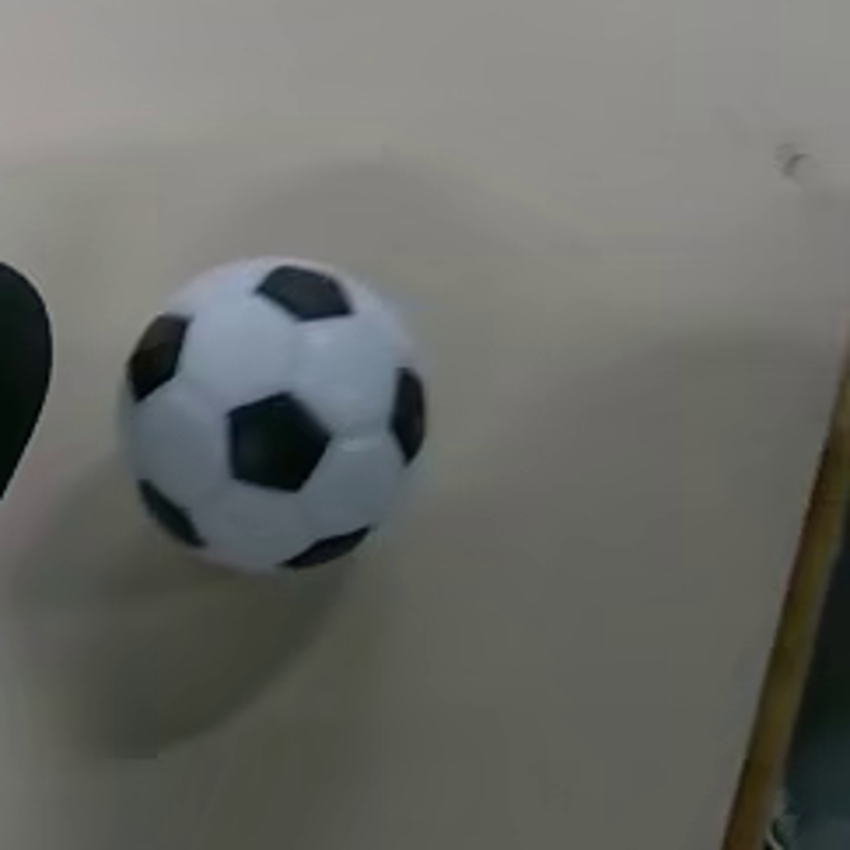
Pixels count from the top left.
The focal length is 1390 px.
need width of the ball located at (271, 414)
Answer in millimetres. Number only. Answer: 23
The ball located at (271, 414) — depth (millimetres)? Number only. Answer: 101
